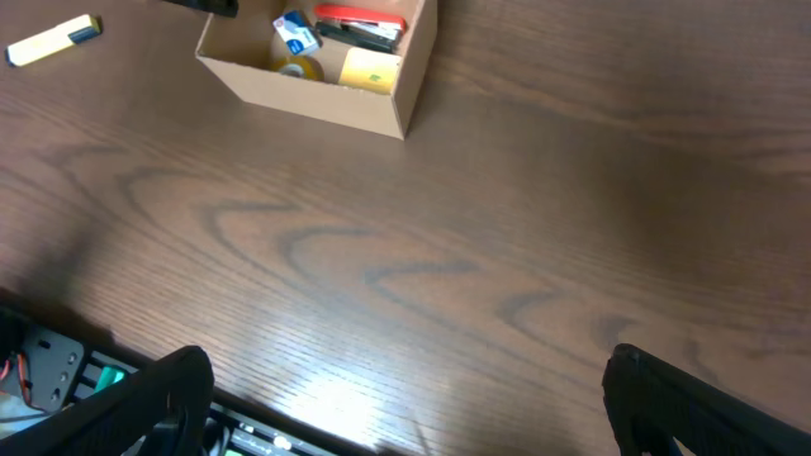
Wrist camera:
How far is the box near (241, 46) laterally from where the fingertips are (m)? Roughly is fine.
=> Left 0.17m
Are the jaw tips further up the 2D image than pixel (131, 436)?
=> Yes
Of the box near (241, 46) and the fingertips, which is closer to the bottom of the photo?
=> The fingertips
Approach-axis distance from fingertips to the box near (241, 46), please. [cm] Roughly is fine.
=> 40cm
